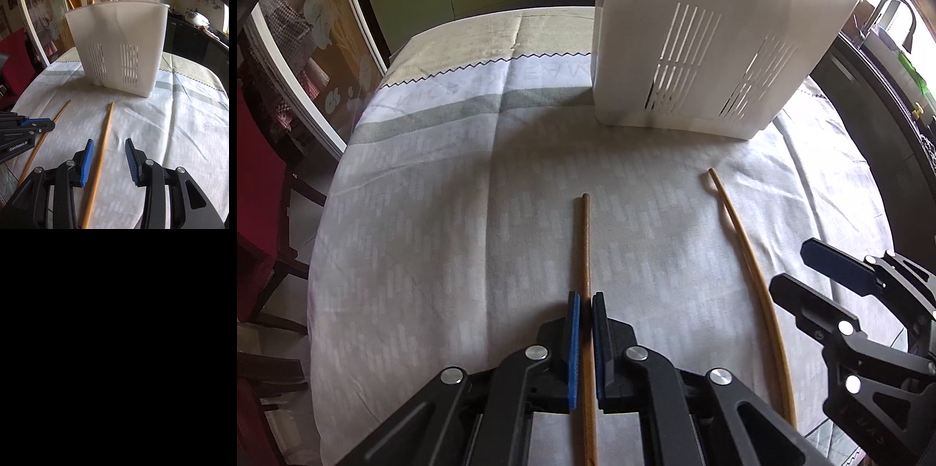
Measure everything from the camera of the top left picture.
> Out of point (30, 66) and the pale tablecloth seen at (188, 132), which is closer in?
The pale tablecloth seen at (188, 132)
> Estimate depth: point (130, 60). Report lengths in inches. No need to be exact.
5 inches
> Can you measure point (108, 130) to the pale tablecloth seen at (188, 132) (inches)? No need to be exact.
5 inches
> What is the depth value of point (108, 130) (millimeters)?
163 millimeters
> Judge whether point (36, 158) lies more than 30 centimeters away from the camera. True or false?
False
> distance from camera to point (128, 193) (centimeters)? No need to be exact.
11 centimeters
